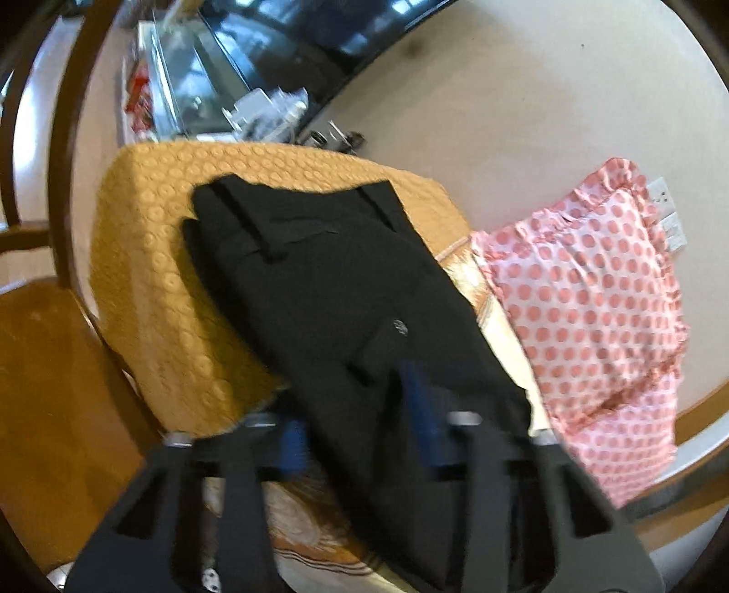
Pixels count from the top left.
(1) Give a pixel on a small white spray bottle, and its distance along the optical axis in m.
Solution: There isn't a small white spray bottle in this view.
(2) Is the camera more than 0.3 m away from the spot at (313, 200)? (Y/N)
Solution: N.
(3) I need to know which is nearer the camera, the pink polka-dot pillow located at (602, 319) or the spot at (291, 196). Tell me briefly.
Solution: the spot at (291, 196)
(4) which is nearer, the spot at (219, 180) or the spot at (509, 100)
Answer in a sentence.
Solution: I'd say the spot at (219, 180).
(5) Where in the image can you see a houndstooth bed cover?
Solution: I don't see the houndstooth bed cover anywhere in the frame.
